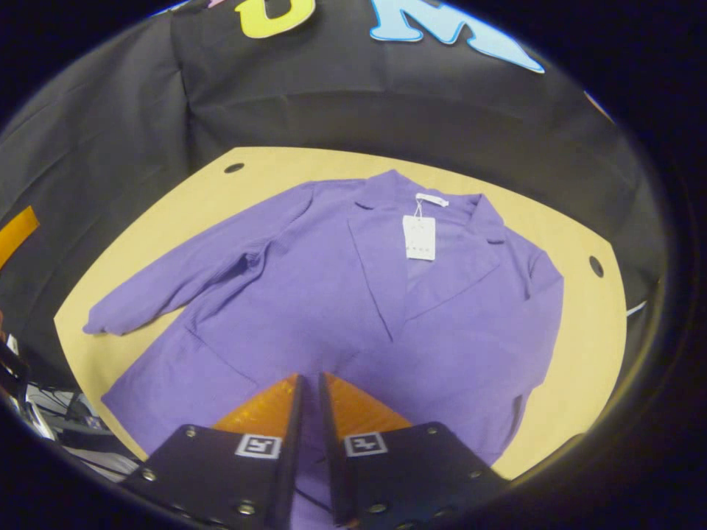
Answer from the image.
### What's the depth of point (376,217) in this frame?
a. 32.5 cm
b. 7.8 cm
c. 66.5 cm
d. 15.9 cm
a

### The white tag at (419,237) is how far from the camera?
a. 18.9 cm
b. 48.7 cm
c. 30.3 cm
c

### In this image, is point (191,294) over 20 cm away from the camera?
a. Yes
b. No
a

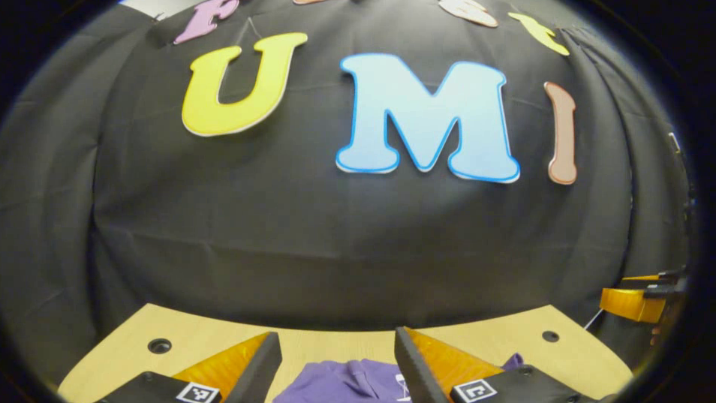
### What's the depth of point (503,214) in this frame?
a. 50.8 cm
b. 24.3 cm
a

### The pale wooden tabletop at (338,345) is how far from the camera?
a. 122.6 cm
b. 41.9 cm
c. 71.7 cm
b

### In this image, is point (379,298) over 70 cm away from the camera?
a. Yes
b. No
b

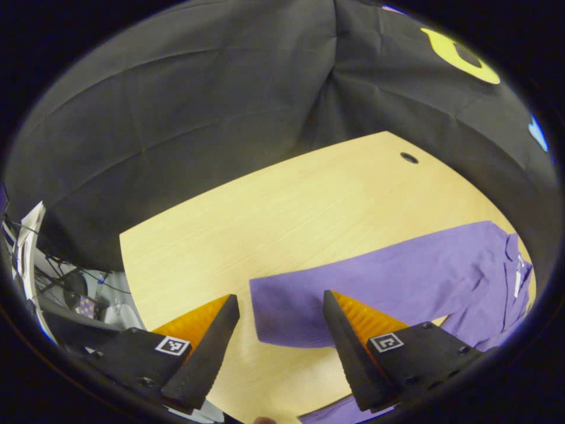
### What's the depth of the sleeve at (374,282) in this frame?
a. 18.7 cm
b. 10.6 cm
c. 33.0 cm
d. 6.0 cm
a

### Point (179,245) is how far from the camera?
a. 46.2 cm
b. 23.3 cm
b

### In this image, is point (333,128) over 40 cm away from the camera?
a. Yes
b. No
a

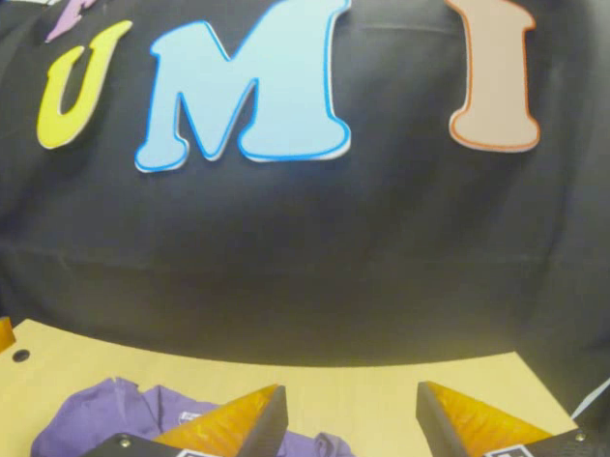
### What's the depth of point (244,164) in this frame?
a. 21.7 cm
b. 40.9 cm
b

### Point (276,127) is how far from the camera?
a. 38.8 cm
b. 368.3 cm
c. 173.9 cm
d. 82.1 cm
a

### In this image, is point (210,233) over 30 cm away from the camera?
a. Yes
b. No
a

